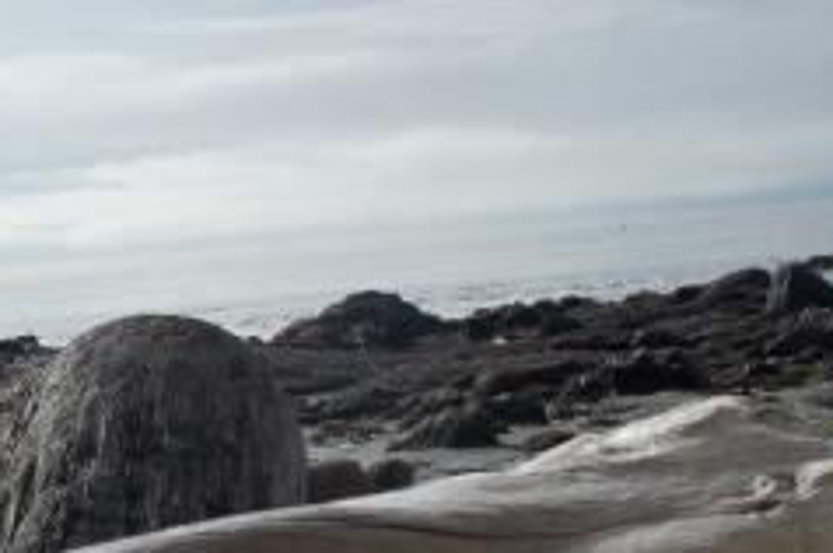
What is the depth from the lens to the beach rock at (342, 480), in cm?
936.7
